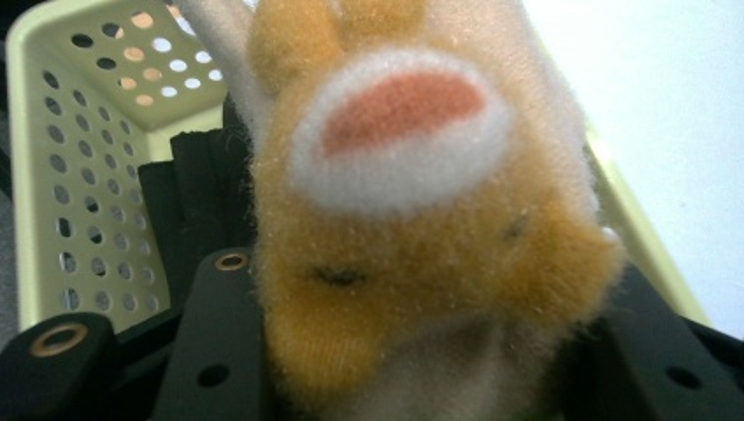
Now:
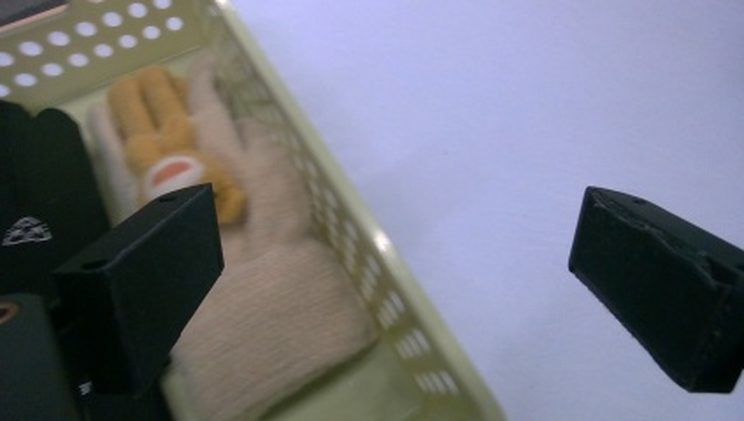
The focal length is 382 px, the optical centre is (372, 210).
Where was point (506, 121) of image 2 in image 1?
out of view
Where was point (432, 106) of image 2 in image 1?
[675, 144]
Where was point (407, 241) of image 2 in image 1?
hidden
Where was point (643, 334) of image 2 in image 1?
on the gripper
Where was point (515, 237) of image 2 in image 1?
out of view
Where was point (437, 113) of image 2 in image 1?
[681, 154]
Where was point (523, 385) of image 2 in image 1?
out of view
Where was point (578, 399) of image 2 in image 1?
out of view
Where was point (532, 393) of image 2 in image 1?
out of view
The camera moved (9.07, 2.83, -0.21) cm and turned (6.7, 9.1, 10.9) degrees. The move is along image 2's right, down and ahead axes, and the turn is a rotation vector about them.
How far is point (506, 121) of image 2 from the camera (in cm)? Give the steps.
Same point in image 1: out of view, so can't triangulate
Depth by eye ≈ 24.5 cm
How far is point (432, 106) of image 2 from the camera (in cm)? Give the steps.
Same point in image 1: (675, 144)
Lens distortion: small
With the camera's turn undone = (675, 144) rotated by (-6.7, -9.1, -10.9) degrees = (571, 149)
Parallax in x = 571 - 432 = 139 px
Pixels from centre = 571 - 372 = 199 px
Depth = (focal length · move right - pixels from centre · move ahead) / parallax = (382 · 9.07 - 199 · (-0.21)) / 139 = (3464.74 - (-41.79)) / 139 = 3506.53 / 139 = 25.2 cm
